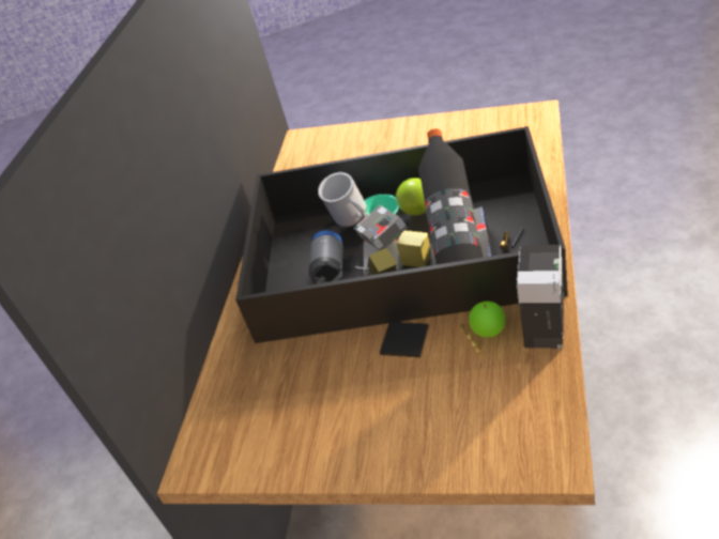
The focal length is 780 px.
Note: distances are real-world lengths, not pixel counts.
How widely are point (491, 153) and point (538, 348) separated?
511 mm

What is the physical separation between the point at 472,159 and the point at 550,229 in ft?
1.005

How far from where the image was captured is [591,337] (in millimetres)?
2117

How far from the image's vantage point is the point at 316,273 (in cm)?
155.8

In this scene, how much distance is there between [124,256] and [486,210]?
2.525 ft

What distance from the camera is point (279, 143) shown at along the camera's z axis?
2014mm

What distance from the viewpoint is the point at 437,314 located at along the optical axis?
146.1cm

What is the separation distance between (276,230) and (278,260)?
0.350ft

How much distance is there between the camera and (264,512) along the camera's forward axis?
1.752 meters

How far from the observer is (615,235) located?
7.835 feet

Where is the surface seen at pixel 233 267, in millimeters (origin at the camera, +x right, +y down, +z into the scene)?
(-269, -3, 1673)

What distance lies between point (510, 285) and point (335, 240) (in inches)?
15.19

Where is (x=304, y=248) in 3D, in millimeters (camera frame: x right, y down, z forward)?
(-120, -45, 1694)

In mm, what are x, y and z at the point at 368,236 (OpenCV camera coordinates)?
(18, -63, 1514)

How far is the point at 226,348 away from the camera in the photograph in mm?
1523

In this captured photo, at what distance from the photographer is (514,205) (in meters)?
1.648

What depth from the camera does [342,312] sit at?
4.783ft

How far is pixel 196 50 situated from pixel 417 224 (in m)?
0.575
